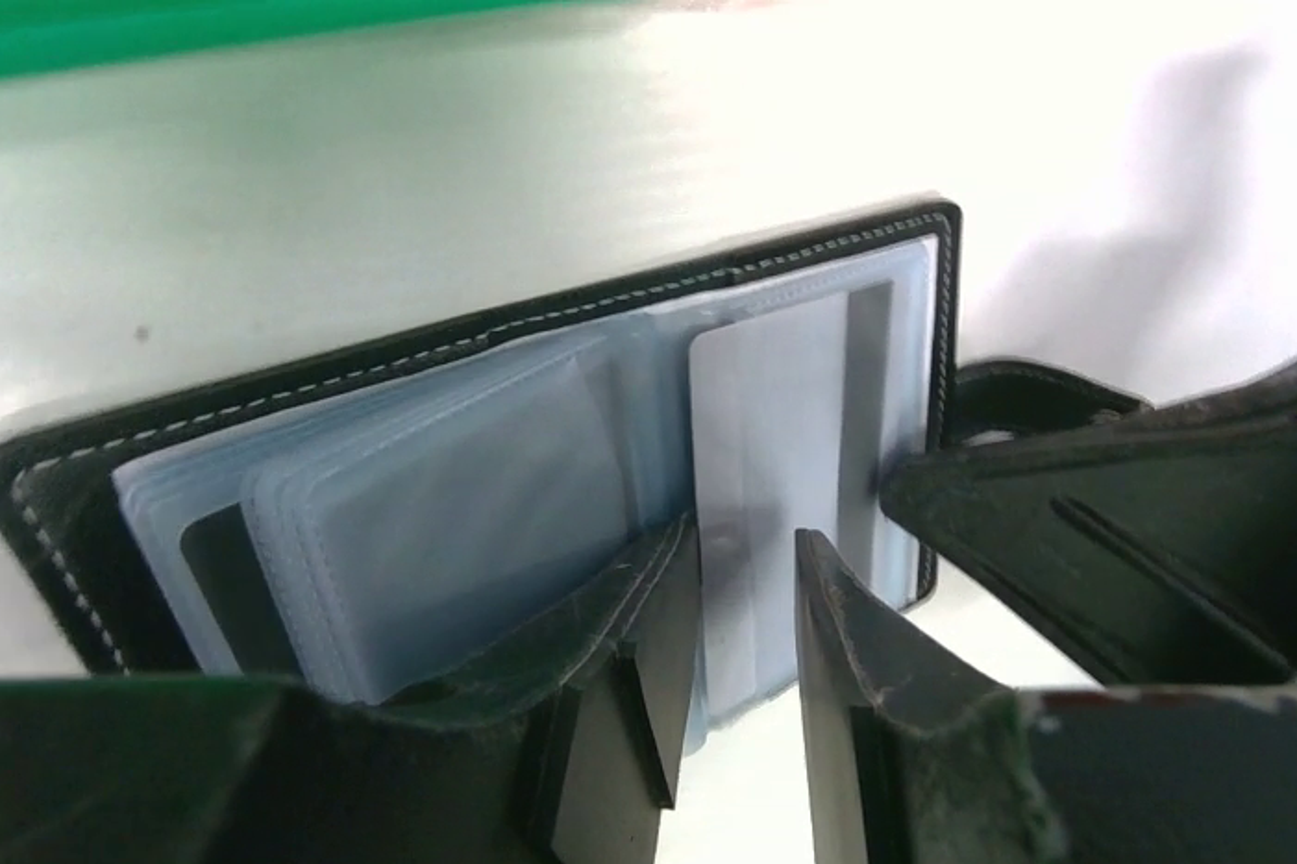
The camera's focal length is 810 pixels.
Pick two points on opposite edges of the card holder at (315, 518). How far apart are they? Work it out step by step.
Actual size: about 15.5 cm
Edge pixels: (56, 614), (944, 396)
Apparent size = sqrt((944 - 56)^2 + (614 - 396)^2) = 914 px
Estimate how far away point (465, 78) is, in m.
0.103
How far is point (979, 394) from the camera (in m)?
0.190
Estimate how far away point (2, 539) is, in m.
0.091
